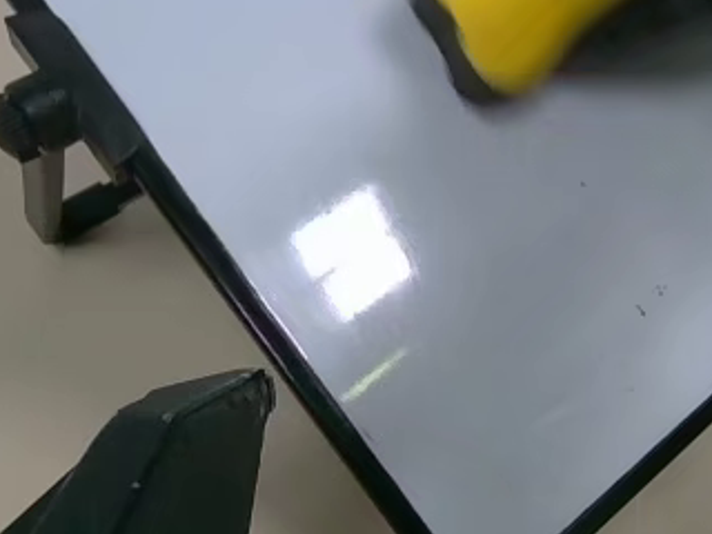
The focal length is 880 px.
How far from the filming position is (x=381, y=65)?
0.191 meters

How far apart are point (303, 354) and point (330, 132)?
47 mm

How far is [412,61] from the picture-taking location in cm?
19.3

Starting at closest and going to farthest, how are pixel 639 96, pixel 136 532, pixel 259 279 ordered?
pixel 136 532
pixel 259 279
pixel 639 96

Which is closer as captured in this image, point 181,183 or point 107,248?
point 181,183

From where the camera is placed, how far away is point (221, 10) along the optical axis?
18.7 centimetres

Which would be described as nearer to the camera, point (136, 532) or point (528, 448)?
point (136, 532)

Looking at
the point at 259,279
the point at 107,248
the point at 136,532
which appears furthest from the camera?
the point at 107,248

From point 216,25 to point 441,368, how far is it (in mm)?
83

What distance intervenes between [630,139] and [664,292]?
1.45 inches

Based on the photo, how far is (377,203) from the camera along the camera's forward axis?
18.2 centimetres

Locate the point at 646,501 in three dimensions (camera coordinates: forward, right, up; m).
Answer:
(0.182, 0.063, -0.051)

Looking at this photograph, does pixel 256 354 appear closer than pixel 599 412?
No

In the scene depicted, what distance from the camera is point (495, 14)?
176 millimetres

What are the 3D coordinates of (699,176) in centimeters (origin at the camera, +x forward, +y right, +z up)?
(20.0, 8.1, 2.2)

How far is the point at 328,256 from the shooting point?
0.177 meters

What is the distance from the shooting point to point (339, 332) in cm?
17.3

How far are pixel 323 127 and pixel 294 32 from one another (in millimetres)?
22

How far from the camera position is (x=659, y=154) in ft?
0.654

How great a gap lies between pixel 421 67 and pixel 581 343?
6.9 centimetres

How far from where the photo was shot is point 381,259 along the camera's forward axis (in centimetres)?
17.9

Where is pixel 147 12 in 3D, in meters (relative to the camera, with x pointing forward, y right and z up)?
(0.184, -0.040, 0.050)

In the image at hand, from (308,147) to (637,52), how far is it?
3.30 inches
